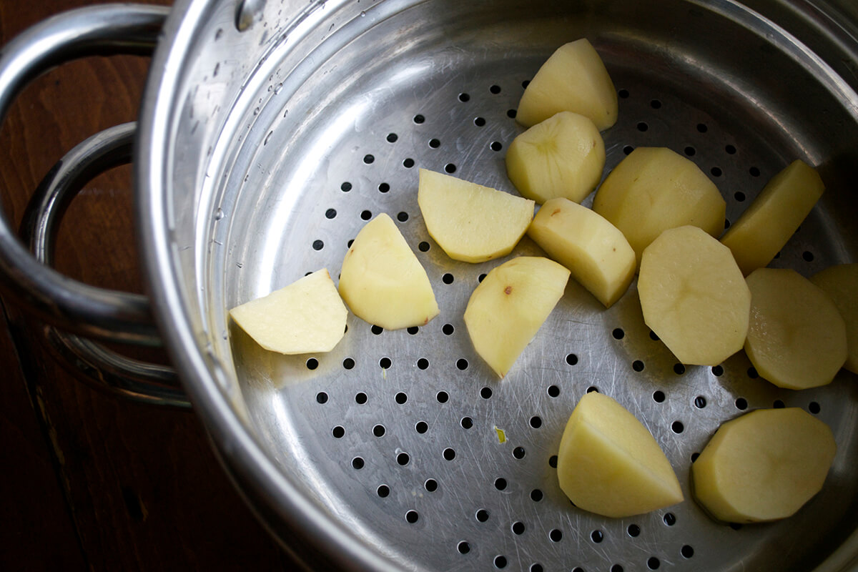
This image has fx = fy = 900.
How far from the camera would you say the pale yellow potato at (763, 465) is? Report lengths in millimeters. 366
How far from the camera would you say the spot at (406, 460) is? Report lengths in millimeters. 376
How far from the camera would you say the potato wedge at (613, 461) is? Report lengths in millimeters. 348
How far from the camera would you say the metal loop handle at (42, 249) is? Report lengths in millimeters. 321
How far from the camera would you say the spot at (575, 161) is? Report lengths in millimeters. 396
How far from the camera would you say the spot at (245, 370) is? Report lengths in millimeters. 380
what depth is the spot at (475, 332) at
Report lengths in millimeters. 379
